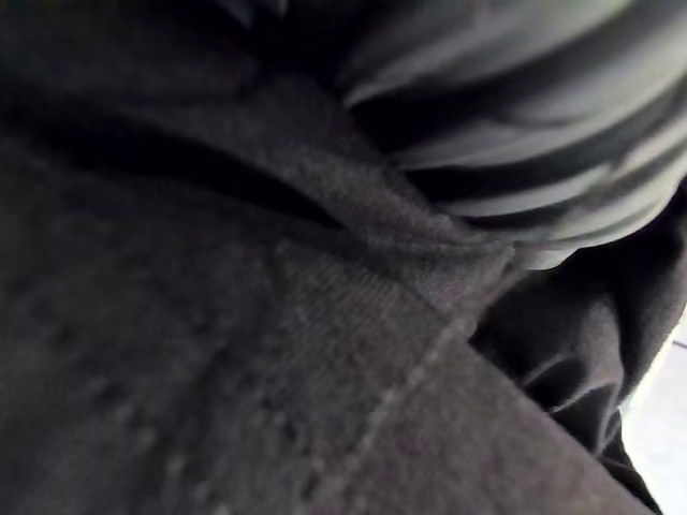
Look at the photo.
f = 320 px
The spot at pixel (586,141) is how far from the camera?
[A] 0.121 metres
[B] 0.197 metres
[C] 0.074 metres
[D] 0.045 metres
C
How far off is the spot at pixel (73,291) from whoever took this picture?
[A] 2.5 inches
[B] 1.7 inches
B
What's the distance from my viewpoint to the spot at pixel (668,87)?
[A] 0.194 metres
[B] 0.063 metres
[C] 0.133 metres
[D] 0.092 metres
B
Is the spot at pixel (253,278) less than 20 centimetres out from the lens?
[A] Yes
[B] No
A
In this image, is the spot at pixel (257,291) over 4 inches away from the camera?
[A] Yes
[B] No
B
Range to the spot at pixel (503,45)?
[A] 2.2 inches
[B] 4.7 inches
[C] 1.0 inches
A
